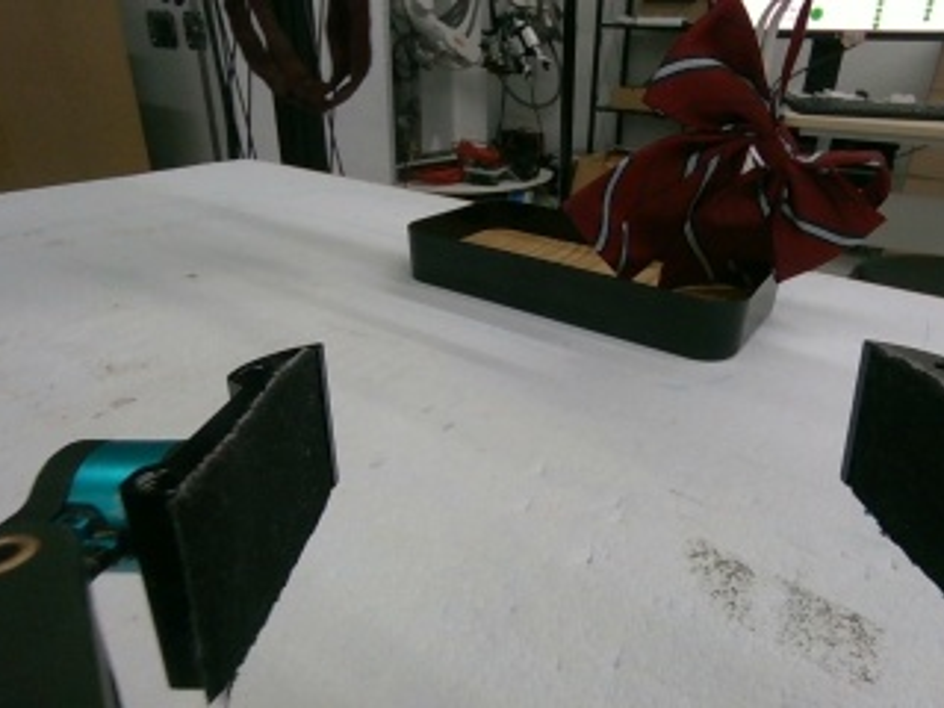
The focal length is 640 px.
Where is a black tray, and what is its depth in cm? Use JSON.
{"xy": [697, 328], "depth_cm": 28.9}
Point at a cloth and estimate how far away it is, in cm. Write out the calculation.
Pixel: (718, 205)
Edge pixels: (620, 277), (783, 127)
Apparent span = sqrt((783 - 620)**2 + (277 - 127)**2) = 222 px
Real span ~ 9.6 cm
Distance = focal length * real span / apparent span = 640 * 9.6 / 222 = 27.7 cm
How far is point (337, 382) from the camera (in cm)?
26.7
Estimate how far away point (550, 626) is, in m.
0.161
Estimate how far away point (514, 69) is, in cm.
263.0
